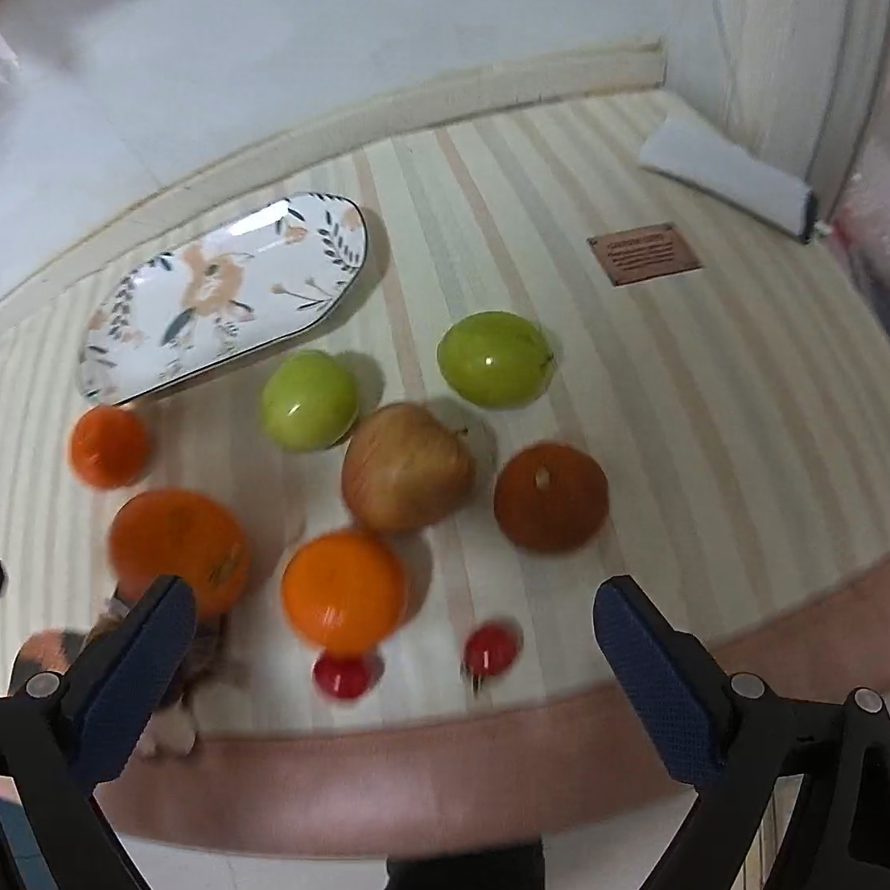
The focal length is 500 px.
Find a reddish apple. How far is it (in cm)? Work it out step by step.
Location: (405, 467)
Edge pixels: (348, 512), (455, 430)
Apparent size = sqrt((455 - 348)^2 + (512 - 430)^2) = 135 px
Actual size: about 6.5 cm
Depth = focal length * actual size / apparent size = 500 * 6.5 / 135 = 24.1 cm
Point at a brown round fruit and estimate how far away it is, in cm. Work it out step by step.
Location: (548, 496)
Edge pixels: (551, 441), (551, 554)
Apparent size = 554 - 441 = 113 px
Actual size: about 5.0 cm
Depth = focal length * actual size / apparent size = 500 * 5.0 / 113 = 22.1 cm
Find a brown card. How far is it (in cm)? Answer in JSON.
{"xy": [641, 253], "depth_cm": 29.7}
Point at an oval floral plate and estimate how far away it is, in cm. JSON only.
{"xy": [226, 296], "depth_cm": 37.6}
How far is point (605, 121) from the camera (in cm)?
36.7
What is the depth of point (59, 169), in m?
0.364
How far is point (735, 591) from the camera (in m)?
0.202
